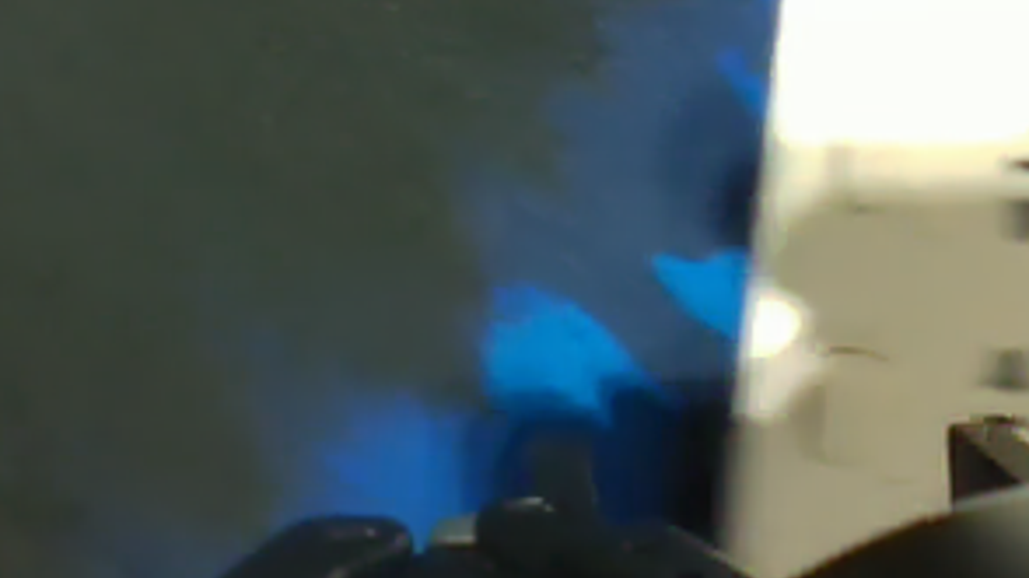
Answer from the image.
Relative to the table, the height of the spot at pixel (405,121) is 0 cm.
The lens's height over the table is 29 cm.
